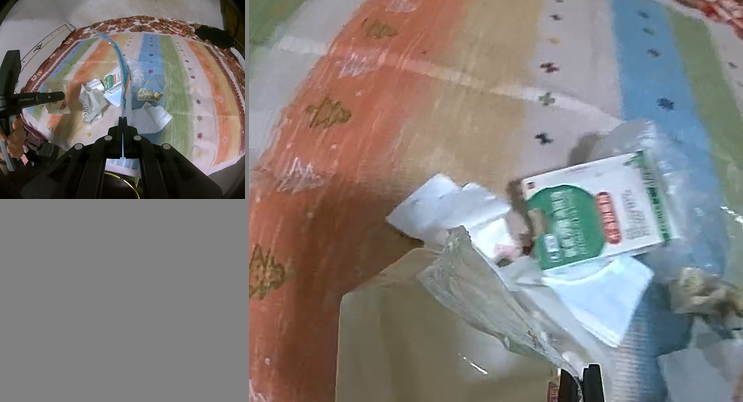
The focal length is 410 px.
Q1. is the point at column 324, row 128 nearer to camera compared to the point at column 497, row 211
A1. No

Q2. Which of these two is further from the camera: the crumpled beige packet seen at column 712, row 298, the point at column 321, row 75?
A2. The point at column 321, row 75

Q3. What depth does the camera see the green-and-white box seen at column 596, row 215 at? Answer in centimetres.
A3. Approx. 27.3 cm

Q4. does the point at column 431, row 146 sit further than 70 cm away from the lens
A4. No

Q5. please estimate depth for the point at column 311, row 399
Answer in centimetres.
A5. Approx. 20.5 cm

